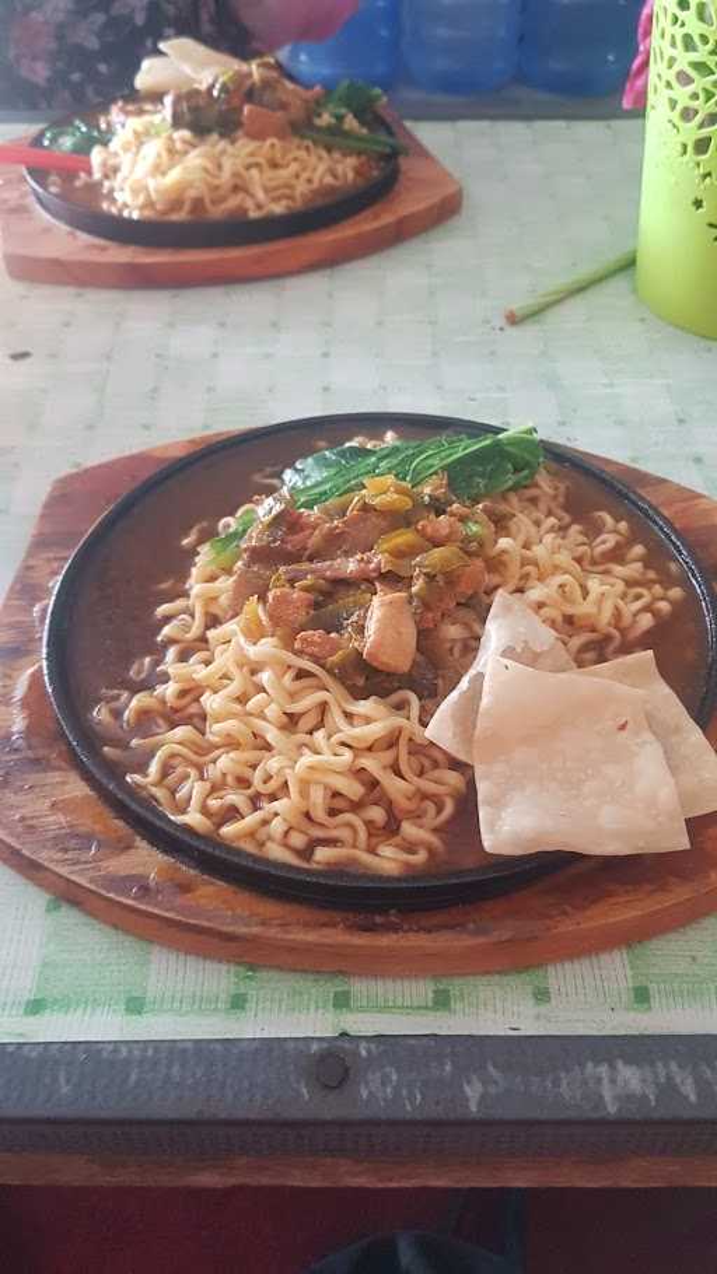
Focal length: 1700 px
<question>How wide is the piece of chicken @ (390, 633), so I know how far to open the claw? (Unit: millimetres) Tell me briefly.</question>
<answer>Looks like 17 millimeters.</answer>
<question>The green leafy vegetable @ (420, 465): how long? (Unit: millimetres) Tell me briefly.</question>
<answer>102 millimeters.</answer>
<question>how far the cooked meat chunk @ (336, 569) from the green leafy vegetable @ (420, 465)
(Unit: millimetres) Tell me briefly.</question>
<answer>I'd say 71 millimeters.</answer>
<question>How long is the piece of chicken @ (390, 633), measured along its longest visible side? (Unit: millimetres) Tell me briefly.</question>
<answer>About 27 millimeters, I think.</answer>
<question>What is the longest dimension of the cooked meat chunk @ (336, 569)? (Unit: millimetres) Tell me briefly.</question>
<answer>About 35 millimeters.</answer>
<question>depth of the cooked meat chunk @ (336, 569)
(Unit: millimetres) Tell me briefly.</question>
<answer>Somewhere near 609 millimeters.</answer>
